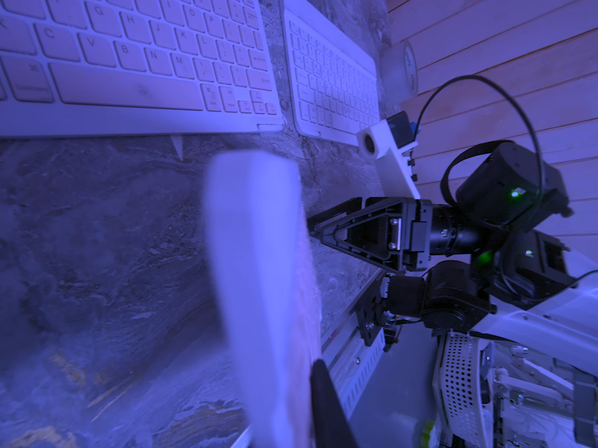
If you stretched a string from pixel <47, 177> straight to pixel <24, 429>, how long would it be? Approx. 11.1 centimetres
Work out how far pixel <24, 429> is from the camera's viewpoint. Approx. 11.7 centimetres
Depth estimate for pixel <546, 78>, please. Approx. 47.4 centimetres
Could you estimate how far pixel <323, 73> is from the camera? Approx. 32.4 centimetres
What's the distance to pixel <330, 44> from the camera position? Approx. 34.3 centimetres
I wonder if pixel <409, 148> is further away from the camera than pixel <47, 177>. Yes
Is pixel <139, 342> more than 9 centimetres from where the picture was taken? Yes
